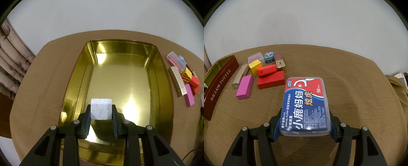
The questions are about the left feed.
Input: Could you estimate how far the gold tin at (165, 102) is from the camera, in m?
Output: The depth is 0.106 m.
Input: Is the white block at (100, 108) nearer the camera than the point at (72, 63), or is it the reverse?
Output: the white block at (100, 108)
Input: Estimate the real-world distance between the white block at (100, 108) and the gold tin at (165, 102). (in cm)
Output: About 11.7 cm.
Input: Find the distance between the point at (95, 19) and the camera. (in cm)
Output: Looks like 24.2 cm.
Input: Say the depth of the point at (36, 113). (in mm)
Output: Somewhere near 164 mm.
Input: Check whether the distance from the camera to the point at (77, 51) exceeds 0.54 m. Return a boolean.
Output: false
